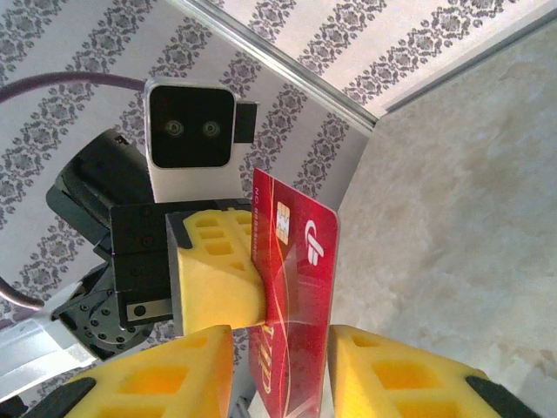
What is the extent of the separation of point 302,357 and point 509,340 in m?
0.30

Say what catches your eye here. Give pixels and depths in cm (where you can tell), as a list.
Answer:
- red credit card (300, 279): 9.2 cm
- purple cable (70, 78)
- beige desk (462, 218): 42.5 cm

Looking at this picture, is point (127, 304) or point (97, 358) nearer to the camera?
point (127, 304)

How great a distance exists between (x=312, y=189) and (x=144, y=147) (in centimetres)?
39.6

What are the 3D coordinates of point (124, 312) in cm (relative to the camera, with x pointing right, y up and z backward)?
(-8.1, -5.2, -17.9)

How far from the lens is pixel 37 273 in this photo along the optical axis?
64.6 centimetres

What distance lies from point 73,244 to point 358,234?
55.2 cm

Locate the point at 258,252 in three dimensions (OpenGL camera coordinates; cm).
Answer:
(-0.7, -1.4, -11.9)

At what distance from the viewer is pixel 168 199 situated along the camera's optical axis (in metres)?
0.19

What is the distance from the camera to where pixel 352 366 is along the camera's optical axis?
69mm

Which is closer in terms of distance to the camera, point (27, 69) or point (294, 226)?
point (294, 226)

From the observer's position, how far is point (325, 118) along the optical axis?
87.8 cm

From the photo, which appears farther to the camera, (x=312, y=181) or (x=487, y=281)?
(x=312, y=181)

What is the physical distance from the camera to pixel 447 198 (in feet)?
1.53

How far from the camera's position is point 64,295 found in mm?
286

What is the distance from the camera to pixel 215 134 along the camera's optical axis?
0.590ft

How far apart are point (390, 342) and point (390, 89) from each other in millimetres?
787

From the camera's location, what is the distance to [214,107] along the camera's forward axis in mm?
174
